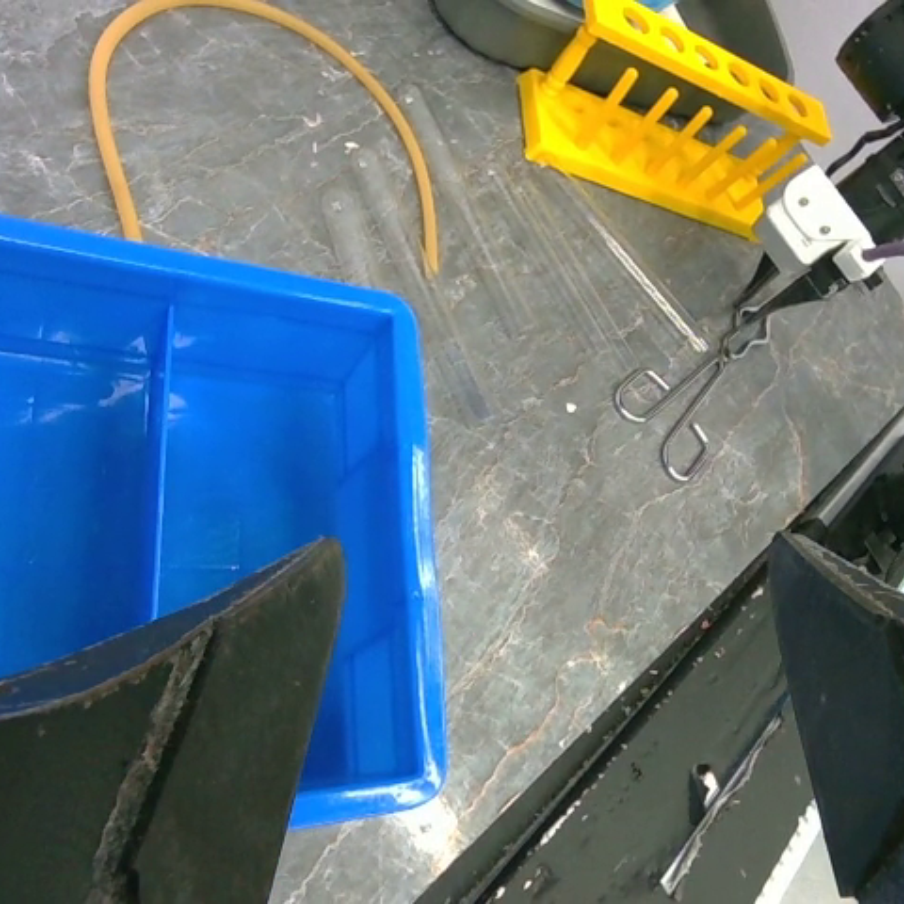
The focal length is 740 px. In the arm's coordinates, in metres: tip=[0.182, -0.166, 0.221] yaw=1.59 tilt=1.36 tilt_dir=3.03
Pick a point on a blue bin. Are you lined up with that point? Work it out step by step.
Blue bin: pixel (232, 371)
Where the gripper would land if lowered straight down: (298, 682)
Error right in the picture ≈ -0.054 m
Error up in the picture ≈ 0.129 m
Picture right, in the arm's axes = (cos(yaw), sin(yaw)) = (cos(1.59), sin(1.59)) = (-0.019, 1.000)
Picture up, in the arm's axes = (-sin(yaw), cos(yaw)) = (-1.000, -0.019)
Move = error right × picture right + error up × picture up = -0.054 × (-0.019, 1.000) + 0.129 × (-1.000, -0.019) = (-0.128, -0.056) m
Goal = tip + move = (0.182, -0.166) + (-0.128, -0.056) = (0.054, -0.222) m
Length of the move = √((-0.128)² + (-0.056)²) = 0.140 m
Lined up (within 0.02 m)? 0.140 ≥ 0.02, so no
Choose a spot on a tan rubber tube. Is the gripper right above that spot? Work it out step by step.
Tan rubber tube: pixel (110, 161)
Where the gripper would land if lowered straight down: (298, 682)
Error right in the picture ≈ -0.126 m
Error up in the picture ≈ 0.228 m
Picture right, in the arm's axes = (cos(yaw), sin(yaw)) = (cos(1.59), sin(1.59)) = (-0.019, 1.000)
Picture up, in the arm's axes = (-sin(yaw), cos(yaw)) = (-1.000, -0.019)
Move = error right × picture right + error up × picture up = -0.126 × (-0.019, 1.000) + 0.228 × (-1.000, -0.019) = (-0.226, -0.130) m
Goal = tip + move = (0.182, -0.166) + (-0.226, -0.130) = (-0.044, -0.296) m
Length of the move = √((-0.226)² + (-0.130)²) = 0.261 m
Lined up (within 0.02 m)? 0.261 ≥ 0.02, so no
